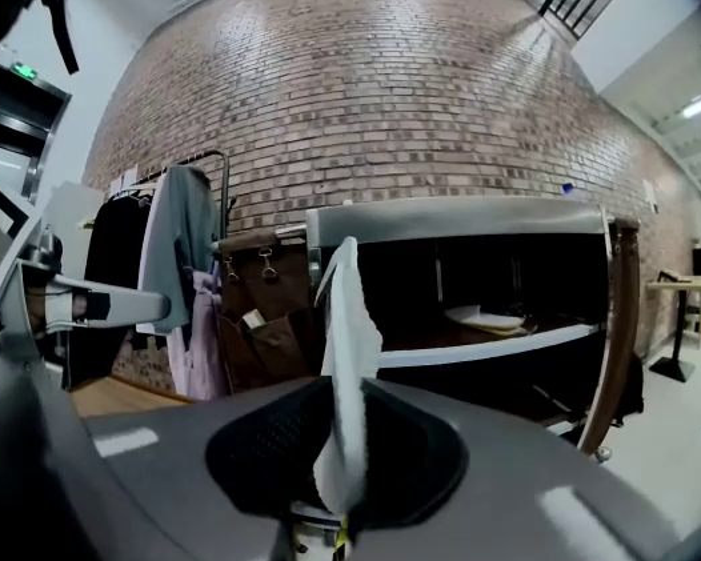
- Checking: how far is the spot at (520, 231) from my camera right now?
- 0.324 metres
- What's the additional depth of the spot at (319, 196) compared with the spot at (311, 241)?
- 0.465 metres
- What is the depth value of the spot at (489, 209)?
- 0.329 metres
